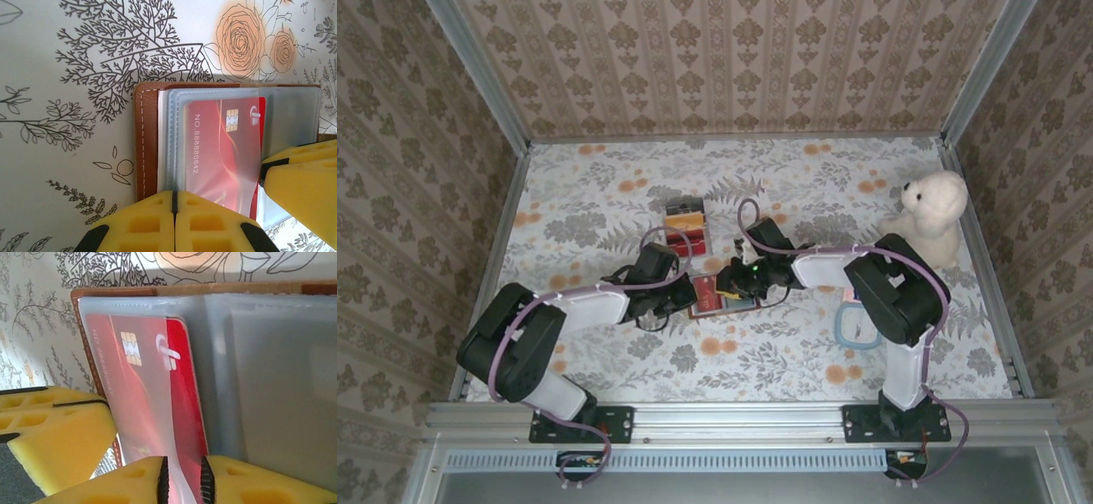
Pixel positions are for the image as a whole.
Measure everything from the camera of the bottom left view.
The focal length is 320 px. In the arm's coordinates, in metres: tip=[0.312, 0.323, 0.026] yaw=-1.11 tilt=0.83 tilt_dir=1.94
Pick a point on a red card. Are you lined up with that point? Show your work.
Red card: pixel (156, 414)
Going straight down, the gripper lands at: (191, 467)
Offset right in the image: about -0.014 m
Offset up in the image: about 0.012 m
Image right, in the arm's axes = (cos(yaw), sin(yaw)) = (cos(-1.11), sin(-1.11)) = (0.445, -0.896)
Image up, in the arm's axes = (-sin(yaw), cos(yaw)) = (0.896, 0.445)
Move = offset right * image right + offset up * image up = -0.014 * (0.445, -0.896) + 0.012 * (0.896, 0.445) = (0.005, 0.018) m
New position = tip + move = (0.312, 0.323) + (0.005, 0.018) = (0.317, 0.341) m
Distance to move = sqrt(0.005^2 + 0.018^2) = 0.019 m
Lined up (within 0.02 m)? 0.019 < 0.02, so yes
